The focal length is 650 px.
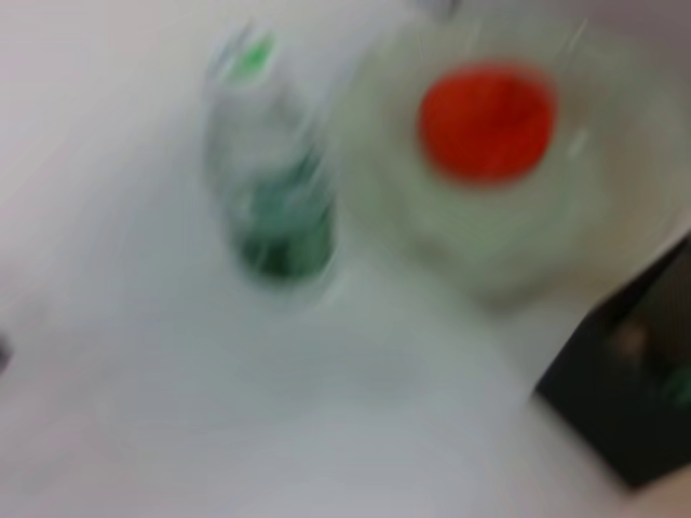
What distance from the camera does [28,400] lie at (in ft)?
1.169

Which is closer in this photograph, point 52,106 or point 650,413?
point 650,413

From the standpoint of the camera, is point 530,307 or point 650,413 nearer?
point 650,413

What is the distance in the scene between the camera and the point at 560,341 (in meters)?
0.368

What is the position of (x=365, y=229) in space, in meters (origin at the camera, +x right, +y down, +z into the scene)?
(0.008, -0.019, 0.406)

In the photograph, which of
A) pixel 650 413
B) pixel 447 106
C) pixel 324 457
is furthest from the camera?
pixel 447 106

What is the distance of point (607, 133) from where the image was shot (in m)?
0.420

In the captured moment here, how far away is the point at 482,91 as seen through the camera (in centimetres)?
39.8

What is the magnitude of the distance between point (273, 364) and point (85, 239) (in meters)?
0.146

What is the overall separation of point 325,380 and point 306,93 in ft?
0.698

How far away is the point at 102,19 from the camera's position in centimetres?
50.3

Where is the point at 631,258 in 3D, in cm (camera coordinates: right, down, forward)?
(16.2, -0.1, 38.5)

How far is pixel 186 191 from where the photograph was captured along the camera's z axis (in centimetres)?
42.2

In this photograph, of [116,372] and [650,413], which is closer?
[650,413]

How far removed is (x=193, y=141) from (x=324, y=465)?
0.764 ft

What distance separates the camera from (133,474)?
0.337 metres

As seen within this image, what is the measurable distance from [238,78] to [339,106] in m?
0.200

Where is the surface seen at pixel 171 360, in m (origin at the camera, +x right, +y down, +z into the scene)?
(-0.101, 0.056, 0.366)

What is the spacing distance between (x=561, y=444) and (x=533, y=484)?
2.6 centimetres

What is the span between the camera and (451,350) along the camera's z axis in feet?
1.201

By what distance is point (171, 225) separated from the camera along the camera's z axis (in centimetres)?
41.0

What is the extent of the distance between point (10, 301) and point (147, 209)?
3.72 inches

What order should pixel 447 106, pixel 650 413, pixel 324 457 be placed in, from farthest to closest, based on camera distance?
pixel 447 106
pixel 324 457
pixel 650 413
